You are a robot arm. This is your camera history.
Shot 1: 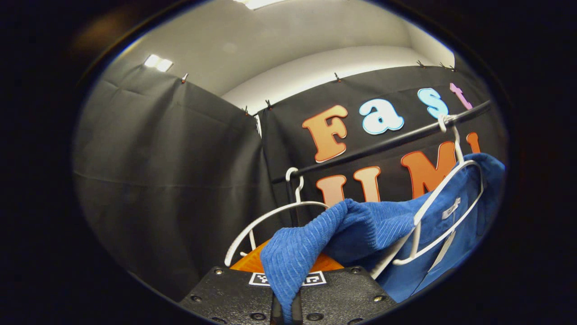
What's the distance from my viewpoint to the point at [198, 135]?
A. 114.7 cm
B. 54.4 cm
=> B
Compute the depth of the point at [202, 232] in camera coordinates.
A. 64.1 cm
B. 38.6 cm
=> B
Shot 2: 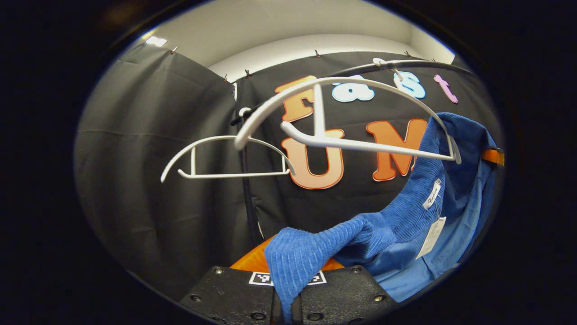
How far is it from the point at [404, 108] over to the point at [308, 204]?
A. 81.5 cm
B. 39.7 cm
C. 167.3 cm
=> A
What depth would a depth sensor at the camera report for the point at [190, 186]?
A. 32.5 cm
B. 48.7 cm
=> B
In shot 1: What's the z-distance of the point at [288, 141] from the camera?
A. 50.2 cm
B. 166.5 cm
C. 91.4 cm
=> C
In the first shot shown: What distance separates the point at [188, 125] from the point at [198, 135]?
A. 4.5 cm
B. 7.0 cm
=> B
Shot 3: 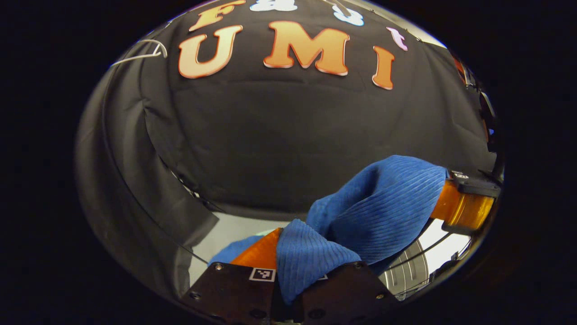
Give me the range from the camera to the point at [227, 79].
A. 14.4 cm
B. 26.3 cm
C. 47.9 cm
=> C
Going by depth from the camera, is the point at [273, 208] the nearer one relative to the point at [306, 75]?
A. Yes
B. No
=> B
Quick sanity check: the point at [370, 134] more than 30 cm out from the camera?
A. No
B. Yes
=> B
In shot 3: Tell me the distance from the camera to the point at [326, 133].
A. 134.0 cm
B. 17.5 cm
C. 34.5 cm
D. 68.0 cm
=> D
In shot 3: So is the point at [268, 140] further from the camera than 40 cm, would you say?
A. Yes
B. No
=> A
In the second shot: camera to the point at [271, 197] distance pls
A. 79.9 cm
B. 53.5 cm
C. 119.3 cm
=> A
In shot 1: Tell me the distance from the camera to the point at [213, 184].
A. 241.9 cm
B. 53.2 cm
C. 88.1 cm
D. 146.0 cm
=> B
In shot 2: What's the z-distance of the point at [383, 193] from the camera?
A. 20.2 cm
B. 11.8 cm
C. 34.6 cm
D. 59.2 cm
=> D
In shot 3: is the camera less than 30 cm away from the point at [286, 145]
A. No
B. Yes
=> A
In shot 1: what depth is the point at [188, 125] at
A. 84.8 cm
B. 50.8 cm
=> B
